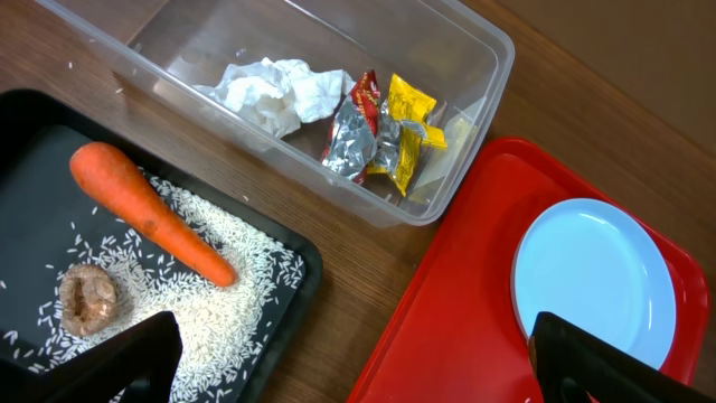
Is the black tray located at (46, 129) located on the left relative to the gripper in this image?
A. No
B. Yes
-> B
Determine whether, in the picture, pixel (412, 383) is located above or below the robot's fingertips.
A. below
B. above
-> A
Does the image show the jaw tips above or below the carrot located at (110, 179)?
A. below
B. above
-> A
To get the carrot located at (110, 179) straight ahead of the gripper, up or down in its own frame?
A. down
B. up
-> A
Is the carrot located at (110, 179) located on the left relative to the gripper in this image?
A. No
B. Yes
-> B
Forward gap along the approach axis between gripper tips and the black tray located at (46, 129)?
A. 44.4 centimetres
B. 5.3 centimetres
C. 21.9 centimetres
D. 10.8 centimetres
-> C
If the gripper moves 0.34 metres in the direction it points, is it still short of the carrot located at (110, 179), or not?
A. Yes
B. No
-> B
